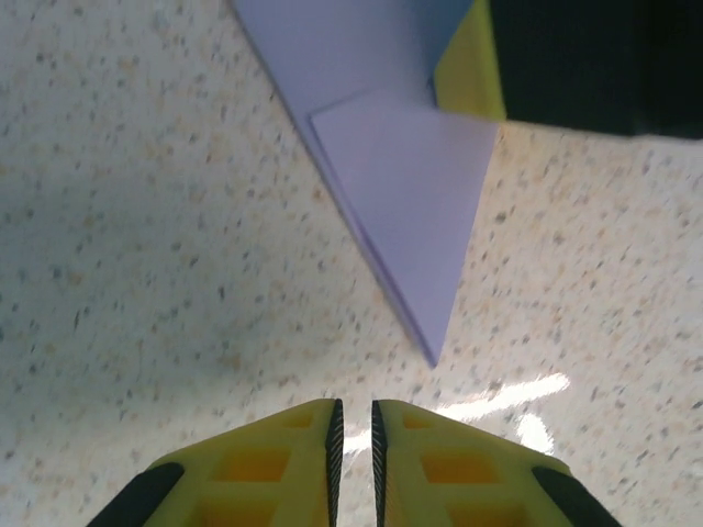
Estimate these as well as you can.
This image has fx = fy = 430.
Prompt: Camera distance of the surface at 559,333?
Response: Along the camera's viewing axis, the surface at 559,333 is 16 centimetres out.

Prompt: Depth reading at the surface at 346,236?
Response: The depth of the surface at 346,236 is 15 centimetres.

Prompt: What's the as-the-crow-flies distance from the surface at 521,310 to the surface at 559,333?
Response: Between the surface at 521,310 and the surface at 559,333, the distance is 2 centimetres.

